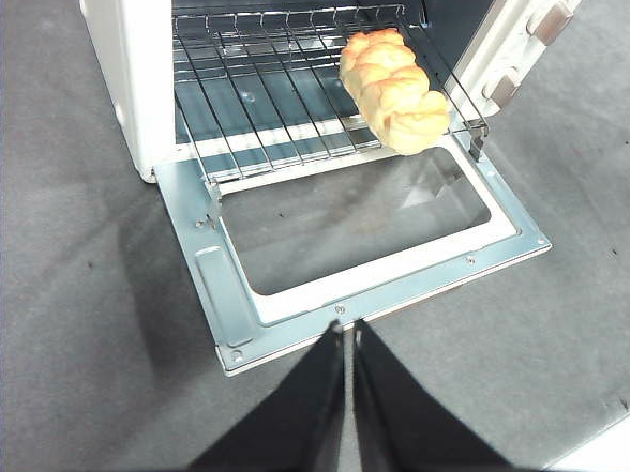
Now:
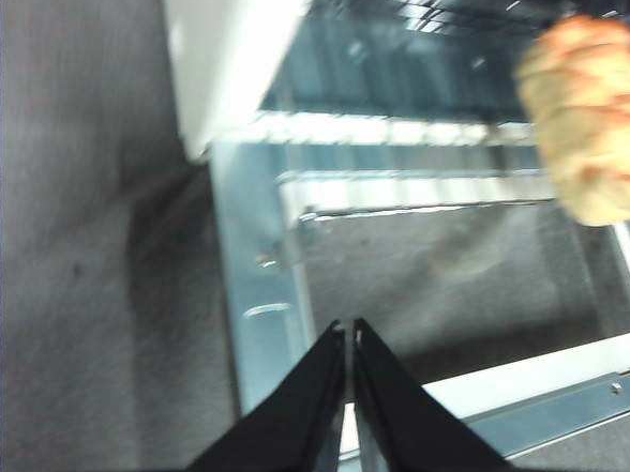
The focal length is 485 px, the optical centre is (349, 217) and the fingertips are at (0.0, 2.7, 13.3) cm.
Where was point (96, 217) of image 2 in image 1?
[97, 234]
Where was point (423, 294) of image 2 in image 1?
[330, 238]
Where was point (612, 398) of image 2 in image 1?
[467, 266]
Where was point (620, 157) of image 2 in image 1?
[403, 106]
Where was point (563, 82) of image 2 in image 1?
[359, 73]
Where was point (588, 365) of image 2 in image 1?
[447, 249]
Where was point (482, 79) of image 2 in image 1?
[343, 94]
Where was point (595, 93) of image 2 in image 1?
[378, 73]
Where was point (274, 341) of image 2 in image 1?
[218, 269]
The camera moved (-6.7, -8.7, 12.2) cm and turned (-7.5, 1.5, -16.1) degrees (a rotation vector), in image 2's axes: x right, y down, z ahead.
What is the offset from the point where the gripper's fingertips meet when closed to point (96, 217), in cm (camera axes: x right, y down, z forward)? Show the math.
Match in image 1: (97, 234)
Lens distortion: small
Corrected for the turn = (97, 234) rotated by (7.5, -1.5, 16.1) degrees = (92, 96)
Parallax in y = 96 − 217 = -121 px
Pixels from centre = 96 − 217 = -121 px
Depth = (focal length × move down − pixels from centre × move ahead) ÷ parallax = (485 × (-8.7) − (-121) × 12.2) ÷ (-121) = (-4219.5 − (-1476.2)) ÷ (-121) = -2743.3 ÷ (-121) = 22.7 cm
Right of the camera = (x − centre x) × depth ÷ focal length = (96 − 349) × 22.7 ÷ 485 = -11.8 cm
Down from the camera = (y − centre y) × depth ÷ focal length = (217 − 217) × 22.7 ÷ 485 = 0.0 cm
From the fingertips = (right, down, depth) − fingertips = (-11.8, 0.0, 22.7) − (0.0, 2.7, 13.3) = (-11.8, -2.7, 9.4) cm
Between the fingers? no
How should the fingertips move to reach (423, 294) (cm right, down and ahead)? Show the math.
Match in image 1: (330, 238)
Lens distortion: small
Corrected for the turn = (330, 238) rotated by (7.5, -1.5, 16.1) degrees = (321, 167)
Parallax in y = 167 − 294 = -127 px
Pixels from centre = 167 − 217 = -50 px
Depth = (focal length × move down − pixels from centre × move ahead) ÷ parallax = (485 × (-8.7) − (-50) × 12.2) ÷ (-127) = (-4219.5 − (-610)) ÷ (-127) = -3609.5 ÷ (-127) = 28.4 cm
Right of the camera = (x − centre x) × depth ÷ focal length = (423 − 349) × 28.4 ÷ 485 = 4.3 cm
Down from the camera = (y − centre y) × depth ÷ focal length = (294 − 217) × 28.4 ÷ 485 = 4.5 cm
From the fingertips = (right, down, depth) − fingertips = (4.3, 4.5, 28.4) − (0.0, 2.7, 13.3) = (4.3, 1.8, 15.1) cm
Between the fingers? no
